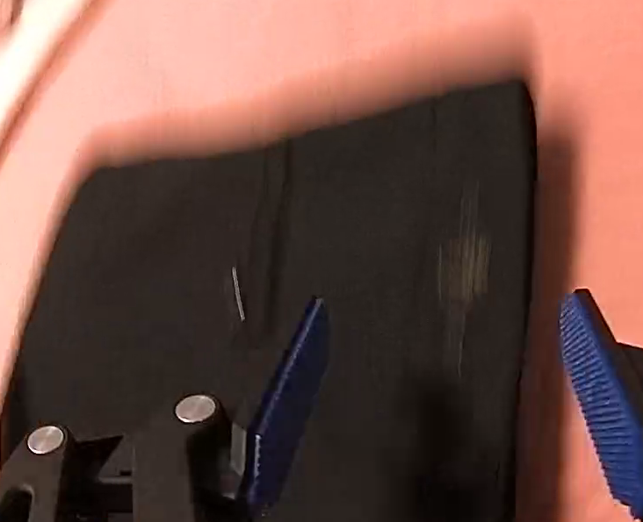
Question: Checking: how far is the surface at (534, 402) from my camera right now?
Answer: about 0.206 metres

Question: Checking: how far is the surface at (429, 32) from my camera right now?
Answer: about 0.352 metres

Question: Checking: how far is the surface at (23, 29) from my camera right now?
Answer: about 1.037 metres

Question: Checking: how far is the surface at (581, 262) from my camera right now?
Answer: about 0.221 metres

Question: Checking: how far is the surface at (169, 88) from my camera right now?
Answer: about 0.537 metres

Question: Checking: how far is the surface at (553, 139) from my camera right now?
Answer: about 0.256 metres

